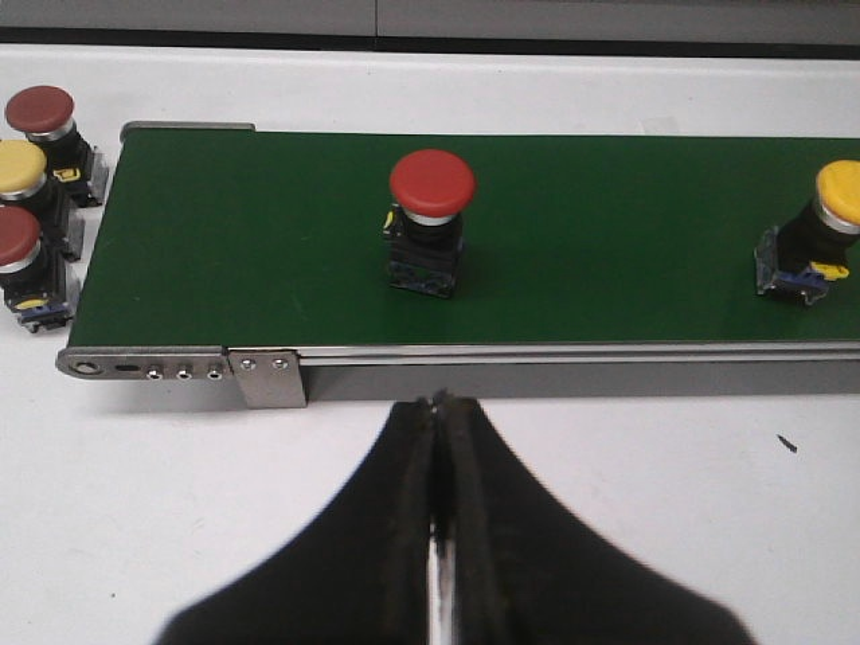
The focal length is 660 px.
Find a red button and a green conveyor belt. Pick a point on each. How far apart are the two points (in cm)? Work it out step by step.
Red button: pixel (432, 182), depth ≈ 29.1 cm
Green conveyor belt: pixel (239, 238), depth ≈ 36.0 cm
Gap in the image plane ≈ 10.6 cm
Depth gap = 36.0 - 29.1 = 6.9 cm
Straight-line distance = √(gap in the image plane² + depth gap²) = √(10.6² + 6.9²) = 12.6 cm
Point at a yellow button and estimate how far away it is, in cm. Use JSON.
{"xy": [840, 175], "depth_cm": 31.0}
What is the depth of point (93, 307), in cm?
33.1
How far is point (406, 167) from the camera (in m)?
0.295
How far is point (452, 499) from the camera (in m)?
0.094
